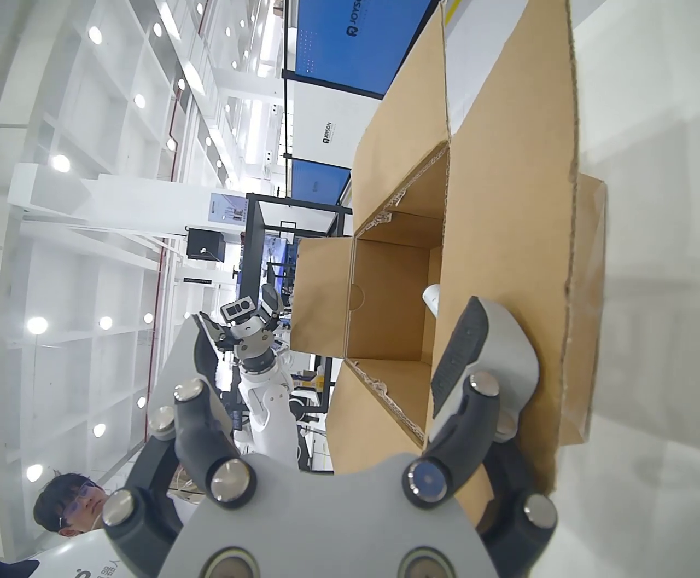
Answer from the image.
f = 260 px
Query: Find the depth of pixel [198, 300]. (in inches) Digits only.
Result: 221.1
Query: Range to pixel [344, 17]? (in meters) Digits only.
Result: 1.864
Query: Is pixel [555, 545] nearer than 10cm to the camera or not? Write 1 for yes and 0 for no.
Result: 0
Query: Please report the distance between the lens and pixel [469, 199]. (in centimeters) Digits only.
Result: 13.8
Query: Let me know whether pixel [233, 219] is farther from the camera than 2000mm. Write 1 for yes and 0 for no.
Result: 1
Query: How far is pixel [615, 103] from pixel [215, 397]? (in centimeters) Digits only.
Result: 36.9
